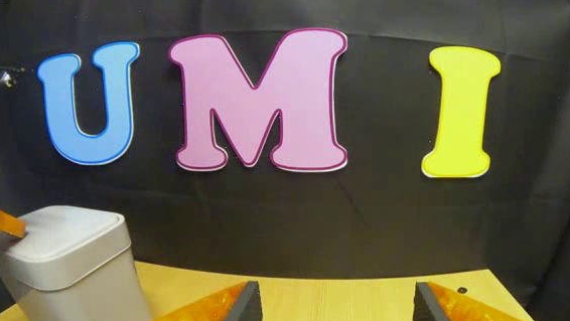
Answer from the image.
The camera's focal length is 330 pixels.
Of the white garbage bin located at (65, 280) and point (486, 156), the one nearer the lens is the white garbage bin located at (65, 280).
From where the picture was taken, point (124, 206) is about 27.3 in away.
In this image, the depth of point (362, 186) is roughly 24.5 in.
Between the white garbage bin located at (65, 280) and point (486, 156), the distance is 29.7 in.
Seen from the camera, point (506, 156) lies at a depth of 22.4 in.
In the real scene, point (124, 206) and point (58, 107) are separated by 12.1 in, point to point.
